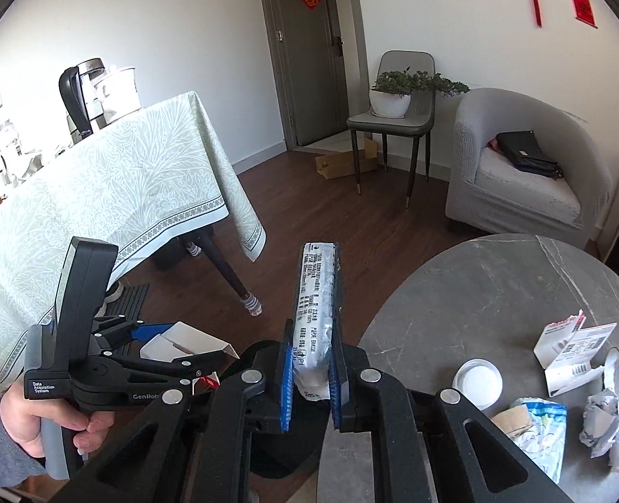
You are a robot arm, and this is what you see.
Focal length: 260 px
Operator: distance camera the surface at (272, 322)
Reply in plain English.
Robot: Somewhere near 85.9 centimeters.
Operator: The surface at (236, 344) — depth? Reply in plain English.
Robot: That's 80.1 centimeters.
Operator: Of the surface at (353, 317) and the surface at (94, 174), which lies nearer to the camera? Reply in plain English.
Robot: I'd say the surface at (94, 174).
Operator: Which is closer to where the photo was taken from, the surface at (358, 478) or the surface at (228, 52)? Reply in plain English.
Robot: Should be the surface at (358, 478).
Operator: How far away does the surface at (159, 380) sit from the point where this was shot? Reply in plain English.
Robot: I'd say 13.2 centimeters.
